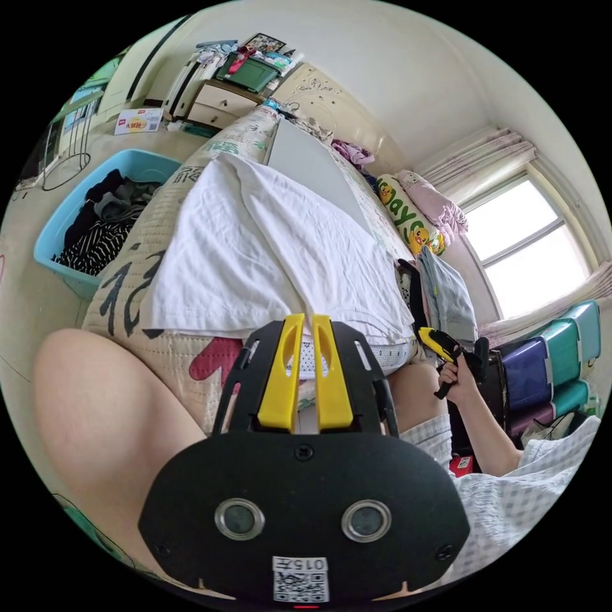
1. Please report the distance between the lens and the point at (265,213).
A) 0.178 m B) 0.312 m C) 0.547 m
B)
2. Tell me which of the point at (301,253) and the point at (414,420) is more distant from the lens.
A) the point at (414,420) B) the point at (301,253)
A)
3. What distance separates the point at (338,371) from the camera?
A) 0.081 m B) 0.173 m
A)
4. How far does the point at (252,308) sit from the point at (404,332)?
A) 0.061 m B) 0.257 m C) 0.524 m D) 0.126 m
C)
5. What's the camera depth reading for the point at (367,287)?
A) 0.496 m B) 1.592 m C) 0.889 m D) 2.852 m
A)
